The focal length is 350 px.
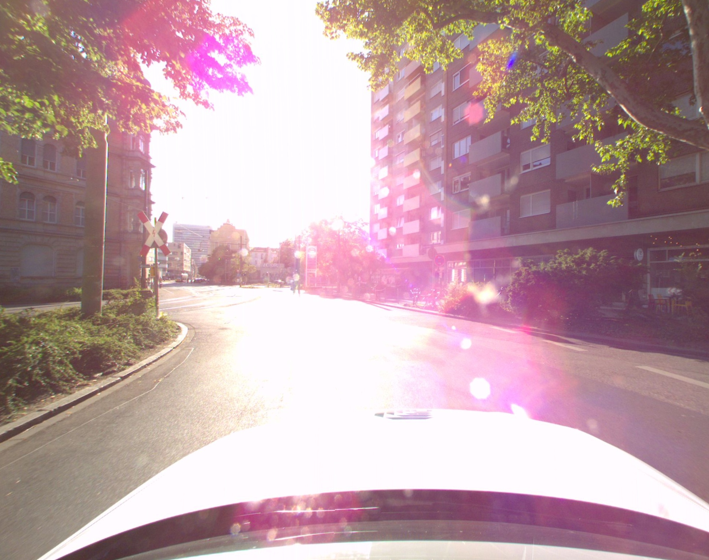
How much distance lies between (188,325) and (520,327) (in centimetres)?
1092

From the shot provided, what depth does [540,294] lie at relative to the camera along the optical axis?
1101cm

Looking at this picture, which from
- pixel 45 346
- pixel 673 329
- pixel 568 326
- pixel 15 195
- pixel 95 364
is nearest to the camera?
pixel 45 346

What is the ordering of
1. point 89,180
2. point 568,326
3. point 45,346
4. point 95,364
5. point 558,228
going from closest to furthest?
point 45,346 < point 95,364 < point 89,180 < point 568,326 < point 558,228

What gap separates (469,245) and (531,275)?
40.6ft

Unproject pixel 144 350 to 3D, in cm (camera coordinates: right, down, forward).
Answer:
(-415, 140, 780)

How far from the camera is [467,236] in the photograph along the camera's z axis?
25.6 m

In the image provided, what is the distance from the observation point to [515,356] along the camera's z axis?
660cm

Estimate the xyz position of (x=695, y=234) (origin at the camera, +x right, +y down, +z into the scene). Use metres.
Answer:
(14.08, -1.84, 12.84)

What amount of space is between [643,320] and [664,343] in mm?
2480

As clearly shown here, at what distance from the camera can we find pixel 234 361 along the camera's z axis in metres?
7.29

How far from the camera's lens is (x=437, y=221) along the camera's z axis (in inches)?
1490

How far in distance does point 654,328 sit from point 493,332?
393 centimetres

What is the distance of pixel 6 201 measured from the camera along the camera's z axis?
98.7 ft

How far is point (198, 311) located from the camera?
17.5 metres

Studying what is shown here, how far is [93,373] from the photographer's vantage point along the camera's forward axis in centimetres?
603

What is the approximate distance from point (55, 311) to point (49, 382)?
495 cm

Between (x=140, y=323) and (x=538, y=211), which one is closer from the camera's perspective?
(x=140, y=323)

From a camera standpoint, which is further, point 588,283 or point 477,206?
point 477,206

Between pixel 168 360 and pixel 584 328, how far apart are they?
1035cm

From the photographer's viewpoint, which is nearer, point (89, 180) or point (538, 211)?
point (89, 180)

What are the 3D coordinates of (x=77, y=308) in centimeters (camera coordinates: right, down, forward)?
(-730, 75, 1057)

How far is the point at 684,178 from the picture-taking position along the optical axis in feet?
52.8
